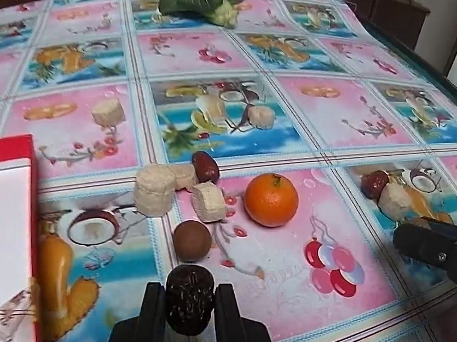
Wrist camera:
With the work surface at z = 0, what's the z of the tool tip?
2.0 inches
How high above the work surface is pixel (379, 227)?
0.0 inches
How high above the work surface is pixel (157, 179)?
1.0 inches
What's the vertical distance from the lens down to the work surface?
6.8 inches
